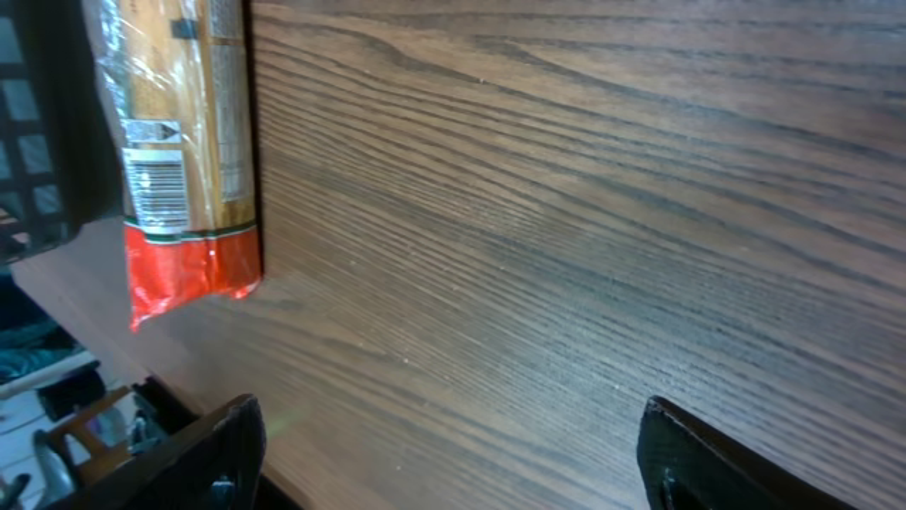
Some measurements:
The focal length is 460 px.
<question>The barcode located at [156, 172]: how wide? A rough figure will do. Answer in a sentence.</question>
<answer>The barcode located at [156, 172] has a width of 27 millimeters.</answer>
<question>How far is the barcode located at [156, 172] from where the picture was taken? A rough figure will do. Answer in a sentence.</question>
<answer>In camera coordinates, the barcode located at [156, 172] has a depth of 232 millimeters.</answer>
